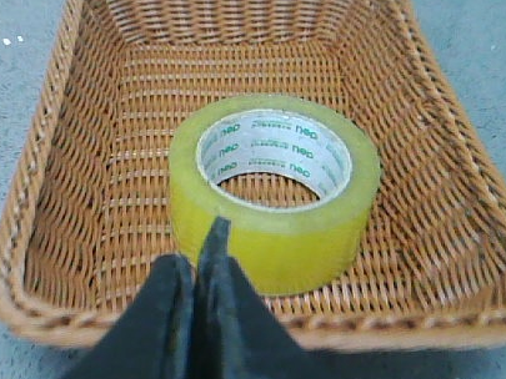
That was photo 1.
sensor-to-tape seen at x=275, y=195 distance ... 373 mm
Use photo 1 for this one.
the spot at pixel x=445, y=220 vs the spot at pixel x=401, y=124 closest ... The spot at pixel x=445, y=220
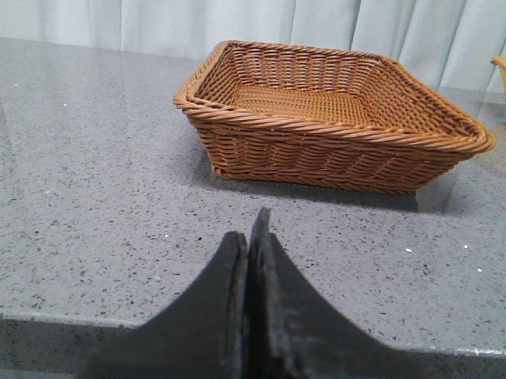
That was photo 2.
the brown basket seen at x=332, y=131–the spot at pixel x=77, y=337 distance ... 189 mm
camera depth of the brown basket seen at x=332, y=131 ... 263 mm
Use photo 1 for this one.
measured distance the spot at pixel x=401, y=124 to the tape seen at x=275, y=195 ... 89 mm
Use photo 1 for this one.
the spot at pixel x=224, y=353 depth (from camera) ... 78 mm
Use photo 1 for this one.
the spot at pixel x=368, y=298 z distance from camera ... 323 mm
